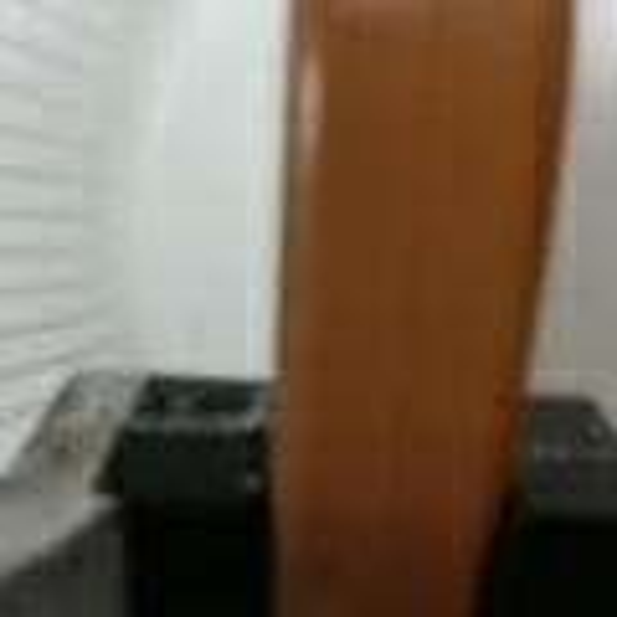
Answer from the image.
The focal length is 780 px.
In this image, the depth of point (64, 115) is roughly 16.4cm.
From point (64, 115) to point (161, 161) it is 2.2cm.
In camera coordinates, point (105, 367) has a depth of 17.0cm.
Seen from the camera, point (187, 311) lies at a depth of 16.7cm.
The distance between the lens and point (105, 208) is 16.9cm.
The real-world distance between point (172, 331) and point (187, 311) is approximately 0.6cm.
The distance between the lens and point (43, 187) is 16.7cm.
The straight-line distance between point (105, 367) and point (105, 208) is 3.5cm.
